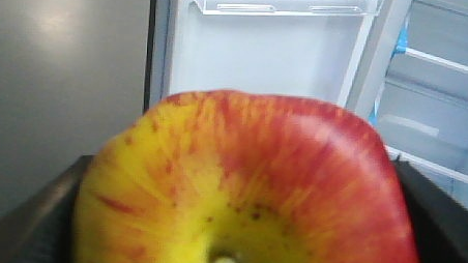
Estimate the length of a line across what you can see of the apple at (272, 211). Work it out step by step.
Real size ≈ 5.8 cm
Edges: (75, 211), (406, 211)
Apparent size = 406 − 75 = 331 px
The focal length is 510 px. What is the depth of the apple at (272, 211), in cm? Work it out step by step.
Distance = focal length × real size / apparent size = 510 × 5.8 / 331 = 8.9 cm
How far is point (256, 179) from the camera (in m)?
0.090
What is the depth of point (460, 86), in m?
1.426
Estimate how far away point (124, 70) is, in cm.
241.4
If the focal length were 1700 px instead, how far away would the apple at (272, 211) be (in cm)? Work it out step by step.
Distance = focal length × real size / apparent size = 1700 × 5.8 / 331 = 29.8 cm
